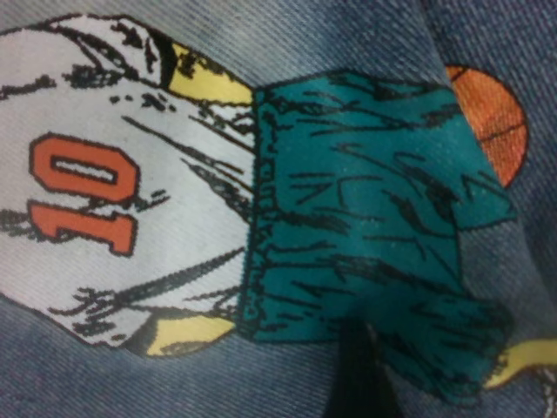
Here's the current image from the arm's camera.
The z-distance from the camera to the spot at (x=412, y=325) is 16.4 centimetres.
